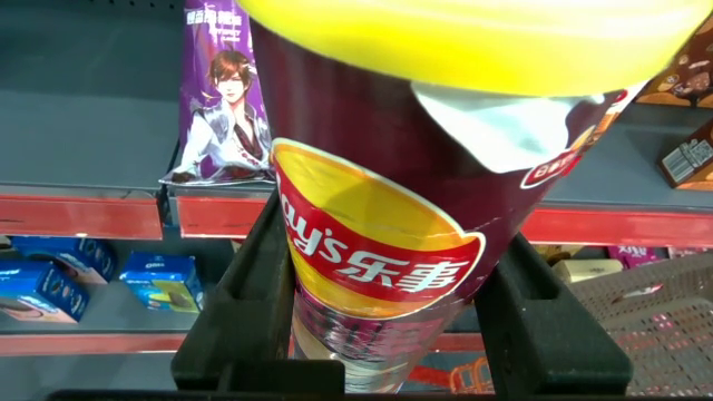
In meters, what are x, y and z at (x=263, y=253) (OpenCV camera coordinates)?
(-0.023, 0.014, 0.095)

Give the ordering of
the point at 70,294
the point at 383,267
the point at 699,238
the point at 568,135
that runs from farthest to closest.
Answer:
the point at 70,294
the point at 699,238
the point at 383,267
the point at 568,135

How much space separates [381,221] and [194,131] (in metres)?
0.281

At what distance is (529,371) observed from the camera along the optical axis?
0.071m

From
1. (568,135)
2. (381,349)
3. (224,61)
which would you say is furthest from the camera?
(224,61)

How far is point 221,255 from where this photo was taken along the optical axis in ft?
2.103

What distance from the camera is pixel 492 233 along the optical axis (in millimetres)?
67

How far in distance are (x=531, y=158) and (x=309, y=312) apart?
72mm

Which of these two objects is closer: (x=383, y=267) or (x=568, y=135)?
(x=568, y=135)

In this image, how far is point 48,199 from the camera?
318mm

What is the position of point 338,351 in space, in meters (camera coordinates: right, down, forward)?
(-0.005, 0.045, 0.107)

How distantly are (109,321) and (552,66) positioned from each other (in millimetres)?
764

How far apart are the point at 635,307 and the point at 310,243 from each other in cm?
55.2

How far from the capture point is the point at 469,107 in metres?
0.046

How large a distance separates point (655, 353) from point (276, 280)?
0.548 m

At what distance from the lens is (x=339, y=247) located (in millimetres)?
72

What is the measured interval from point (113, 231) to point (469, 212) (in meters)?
0.369

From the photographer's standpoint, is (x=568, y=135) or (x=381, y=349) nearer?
(x=568, y=135)

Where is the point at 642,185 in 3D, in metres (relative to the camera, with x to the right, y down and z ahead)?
(0.325, -0.014, 0.404)

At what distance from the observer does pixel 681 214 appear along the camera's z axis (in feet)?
1.289

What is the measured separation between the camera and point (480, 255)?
0.073 meters

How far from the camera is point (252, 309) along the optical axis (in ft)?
0.256

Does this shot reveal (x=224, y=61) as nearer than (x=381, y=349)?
No
